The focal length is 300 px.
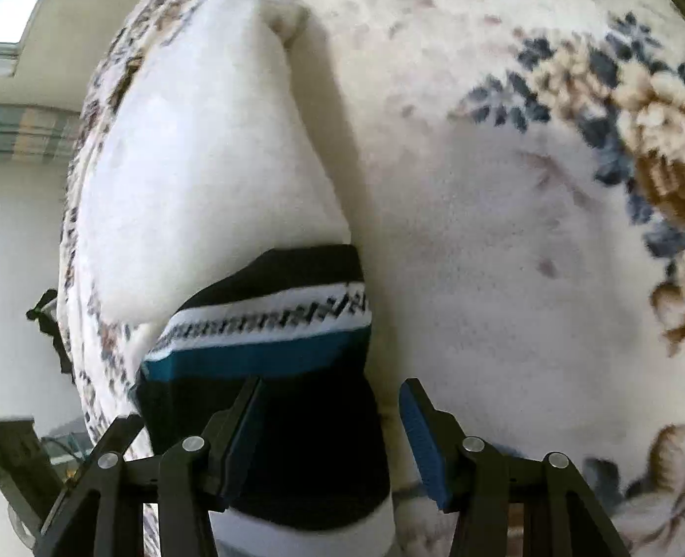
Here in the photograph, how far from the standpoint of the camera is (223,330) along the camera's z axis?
12.7 centimetres

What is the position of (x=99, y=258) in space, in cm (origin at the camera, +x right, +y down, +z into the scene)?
(-20.4, -2.3, 19.6)

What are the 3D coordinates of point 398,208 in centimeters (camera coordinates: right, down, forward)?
(2.3, -3.0, 12.4)

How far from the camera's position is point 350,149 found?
0.444ft

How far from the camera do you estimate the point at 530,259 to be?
9.9 cm

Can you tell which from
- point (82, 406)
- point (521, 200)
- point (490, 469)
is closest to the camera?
point (490, 469)

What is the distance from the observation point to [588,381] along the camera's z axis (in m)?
0.085

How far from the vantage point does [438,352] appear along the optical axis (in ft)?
0.378

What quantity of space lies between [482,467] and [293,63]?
217mm

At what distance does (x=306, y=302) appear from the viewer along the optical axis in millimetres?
121

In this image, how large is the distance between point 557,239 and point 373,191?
0.080 metres

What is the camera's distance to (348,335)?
120 mm

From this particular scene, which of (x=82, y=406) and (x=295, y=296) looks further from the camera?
(x=82, y=406)

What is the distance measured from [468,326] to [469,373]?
1.9 centimetres

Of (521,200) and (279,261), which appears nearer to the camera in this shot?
(521,200)

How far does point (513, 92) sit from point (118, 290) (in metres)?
0.272

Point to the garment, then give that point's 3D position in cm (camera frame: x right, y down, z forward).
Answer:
(280,345), at (-2.5, 2.8, 12.2)

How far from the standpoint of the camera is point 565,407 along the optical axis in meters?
0.088
